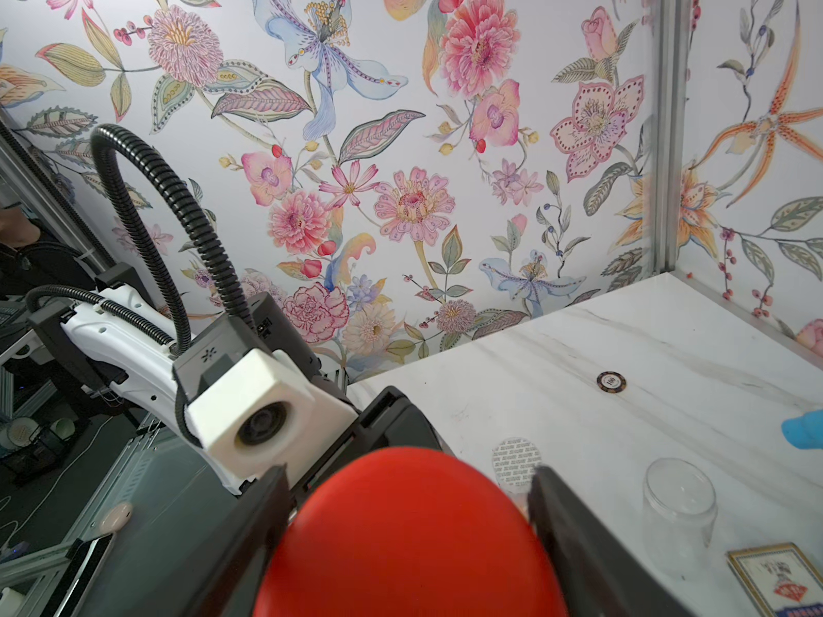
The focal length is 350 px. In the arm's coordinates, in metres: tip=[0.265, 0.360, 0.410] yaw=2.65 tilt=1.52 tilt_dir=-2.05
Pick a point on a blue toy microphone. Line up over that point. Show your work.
Blue toy microphone: pixel (810, 429)
Spot straight below the gripper: (411, 492)
Gap right in the picture ≈ 0.281 m
Gap up in the picture ≈ 0.148 m
Picture right, in the arm's axes = (cos(yaw), sin(yaw)) = (cos(2.65), sin(2.65)) = (-0.882, 0.472)
Picture up, in the arm's axes = (-sin(yaw), cos(yaw)) = (-0.472, -0.882)
Move = gap right * picture right + gap up * picture up = 0.281 * (-0.882, 0.472) + 0.148 * (-0.472, -0.882) = (-0.318, 0.002) m
Goal = tip + move = (0.265, 0.360) + (-0.318, 0.002) = (-0.053, 0.362) m
Distance to move = sqrt((-0.318)^2 + 0.002^2) = 0.318 m
Lined up to begin with (within 0.02 m)? 0.318 >= 0.02, so no
